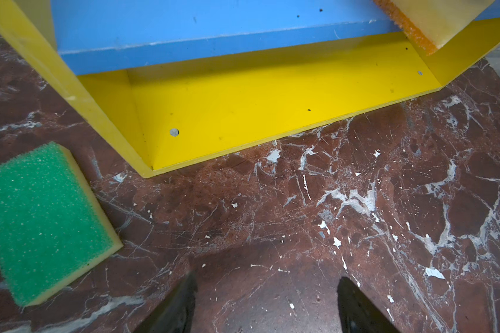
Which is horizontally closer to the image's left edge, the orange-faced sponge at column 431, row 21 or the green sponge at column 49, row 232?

the green sponge

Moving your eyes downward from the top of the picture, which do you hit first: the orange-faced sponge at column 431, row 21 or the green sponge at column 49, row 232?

the orange-faced sponge

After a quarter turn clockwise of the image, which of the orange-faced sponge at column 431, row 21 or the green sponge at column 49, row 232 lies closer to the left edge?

the green sponge

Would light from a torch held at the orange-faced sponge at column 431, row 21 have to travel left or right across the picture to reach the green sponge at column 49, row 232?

left

